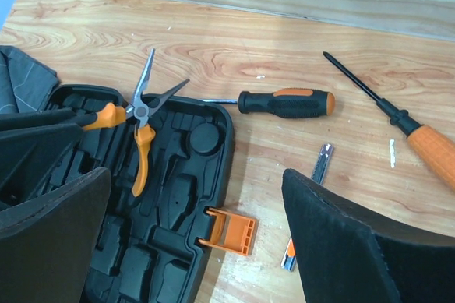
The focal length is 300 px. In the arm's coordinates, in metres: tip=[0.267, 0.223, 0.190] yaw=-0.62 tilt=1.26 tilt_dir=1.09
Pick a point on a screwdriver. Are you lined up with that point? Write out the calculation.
Screwdriver: pixel (439, 153)
Going straight down, the gripper lands at: (269, 215)
Offset right in the image ≈ 0.145 m
Offset up in the image ≈ 0.041 m
Image right, in the arm's axes = (cos(yaw), sin(yaw)) = (cos(-0.62), sin(-0.62)) = (0.814, -0.581)
Image up, in the arm's axes = (-sin(yaw), cos(yaw)) = (0.581, 0.814)
Move = offset right × image right + offset up × image up = 0.145 × (0.814, -0.581) + 0.041 × (0.581, 0.814) = (0.142, -0.051) m
Goal = tip + move = (0.267, 0.223) + (0.142, -0.051) = (0.409, 0.172) m
Distance to move = √(0.142² + (-0.051)²) = 0.151 m
Lined up (within 0.02 m)? 0.151 ≥ 0.02, so no
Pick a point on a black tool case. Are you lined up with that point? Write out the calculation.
Black tool case: pixel (149, 264)
Going straight down, the gripper lands at: (269, 215)
Offset right in the image ≈ -0.122 m
Offset up in the image ≈ -0.046 m
Image right, in the arm's axes = (cos(yaw), sin(yaw)) = (cos(-0.62), sin(-0.62)) = (0.814, -0.581)
Image up, in the arm's axes = (-sin(yaw), cos(yaw)) = (0.581, 0.814)
Move = offset right × image right + offset up × image up = -0.122 × (0.814, -0.581) + (-0.046) × (0.581, 0.814) = (-0.126, 0.033) m
Goal = tip + move = (0.267, 0.223) + (-0.126, 0.033) = (0.141, 0.256) m
Distance to move = √((-0.126)² + 0.033²) = 0.130 m
Lined up (within 0.02 m)? 0.130 ≥ 0.02, so no
